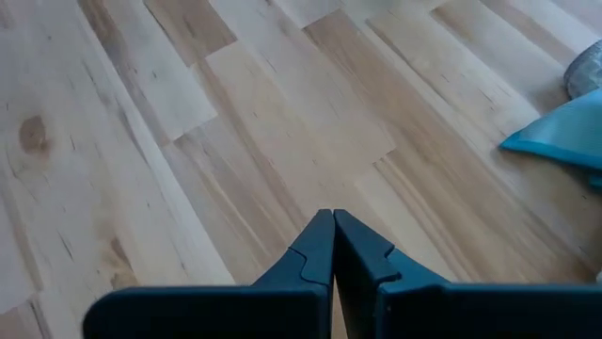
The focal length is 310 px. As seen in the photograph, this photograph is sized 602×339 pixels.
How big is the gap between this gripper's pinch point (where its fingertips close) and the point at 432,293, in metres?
0.070

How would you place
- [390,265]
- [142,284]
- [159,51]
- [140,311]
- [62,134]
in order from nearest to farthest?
[140,311] → [390,265] → [142,284] → [62,134] → [159,51]

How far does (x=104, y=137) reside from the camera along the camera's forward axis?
0.656 feet

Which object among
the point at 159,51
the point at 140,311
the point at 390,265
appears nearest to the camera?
the point at 140,311

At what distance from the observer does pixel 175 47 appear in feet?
0.749

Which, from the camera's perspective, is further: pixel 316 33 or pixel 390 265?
pixel 316 33

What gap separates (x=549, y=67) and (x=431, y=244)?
162 millimetres

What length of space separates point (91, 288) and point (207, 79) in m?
0.147

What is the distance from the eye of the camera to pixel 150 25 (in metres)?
0.237

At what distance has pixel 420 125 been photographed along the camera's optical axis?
0.659 feet

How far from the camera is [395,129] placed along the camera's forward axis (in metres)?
0.200

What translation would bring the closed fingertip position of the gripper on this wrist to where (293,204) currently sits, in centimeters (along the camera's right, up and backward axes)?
(-1.8, -0.3, -7.3)

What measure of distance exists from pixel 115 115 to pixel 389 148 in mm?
186

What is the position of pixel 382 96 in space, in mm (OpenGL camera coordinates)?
(52, 50, -210)

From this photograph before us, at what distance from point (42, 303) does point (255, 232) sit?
119 mm

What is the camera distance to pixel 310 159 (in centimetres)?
19.3

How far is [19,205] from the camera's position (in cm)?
18.3

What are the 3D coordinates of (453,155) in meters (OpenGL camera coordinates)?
(0.093, 0.009, -0.193)

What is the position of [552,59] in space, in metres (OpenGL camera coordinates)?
(0.179, 0.080, -0.220)

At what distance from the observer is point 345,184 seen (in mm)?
186

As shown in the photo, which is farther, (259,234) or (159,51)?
(159,51)

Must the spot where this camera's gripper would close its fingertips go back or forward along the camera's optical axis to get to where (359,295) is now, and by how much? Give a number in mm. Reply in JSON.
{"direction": "back", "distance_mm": 38}

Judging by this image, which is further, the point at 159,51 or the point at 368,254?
the point at 159,51

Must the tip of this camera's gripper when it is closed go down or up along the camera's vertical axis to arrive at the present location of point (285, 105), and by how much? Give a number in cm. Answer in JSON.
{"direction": "up", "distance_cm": 6.2}

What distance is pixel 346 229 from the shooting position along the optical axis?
0.284ft

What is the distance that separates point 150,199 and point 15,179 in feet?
0.294

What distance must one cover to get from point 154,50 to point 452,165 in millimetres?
227
